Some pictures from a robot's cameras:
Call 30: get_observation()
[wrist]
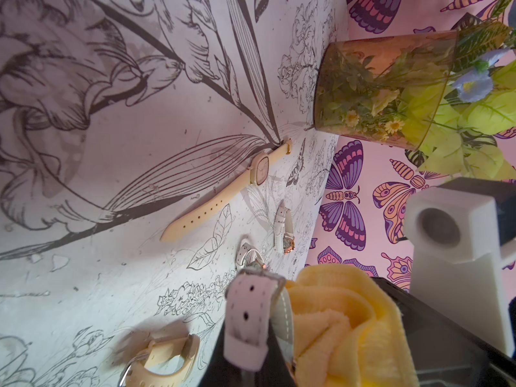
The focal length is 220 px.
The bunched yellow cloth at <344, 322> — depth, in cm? 10.6 cm
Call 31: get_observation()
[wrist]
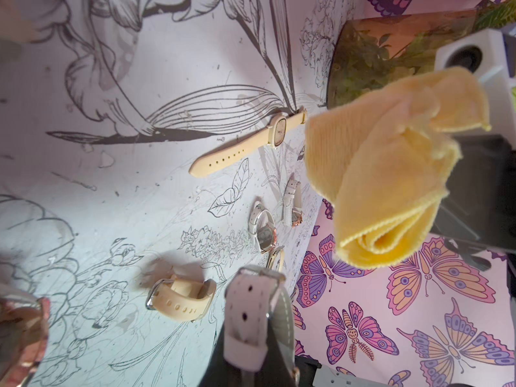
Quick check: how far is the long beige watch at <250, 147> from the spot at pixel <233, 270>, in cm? 14.6 cm
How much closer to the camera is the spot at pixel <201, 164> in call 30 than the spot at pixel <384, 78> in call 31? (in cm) 18.5 cm
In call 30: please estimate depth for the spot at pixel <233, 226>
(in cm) 23.0 cm
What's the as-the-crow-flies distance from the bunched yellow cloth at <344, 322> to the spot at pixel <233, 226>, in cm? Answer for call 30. 14.4 cm
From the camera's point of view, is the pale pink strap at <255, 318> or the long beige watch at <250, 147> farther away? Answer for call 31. The long beige watch
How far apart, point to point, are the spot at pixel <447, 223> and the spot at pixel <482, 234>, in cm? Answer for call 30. 1.4 cm
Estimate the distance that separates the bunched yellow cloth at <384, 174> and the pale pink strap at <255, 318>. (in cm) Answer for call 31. 9.3 cm
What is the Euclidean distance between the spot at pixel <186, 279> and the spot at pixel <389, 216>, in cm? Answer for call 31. 16.1 cm
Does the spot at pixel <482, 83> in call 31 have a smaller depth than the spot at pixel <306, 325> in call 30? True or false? False
